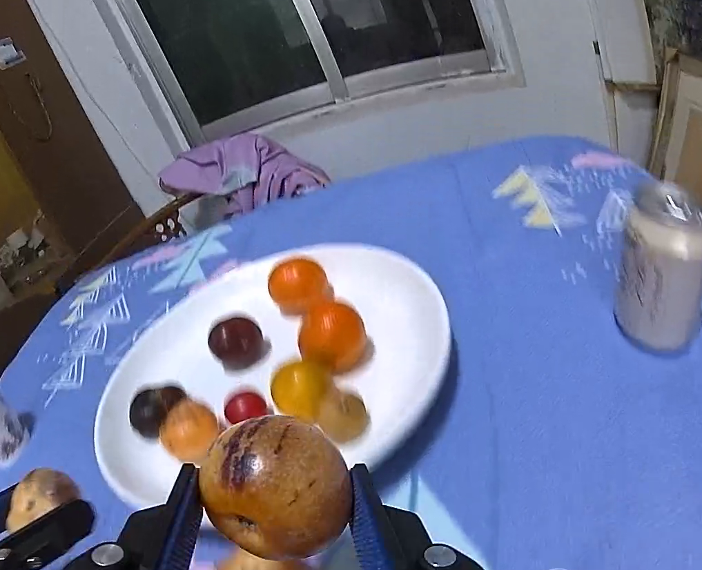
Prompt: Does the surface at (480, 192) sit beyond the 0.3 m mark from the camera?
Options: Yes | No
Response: Yes

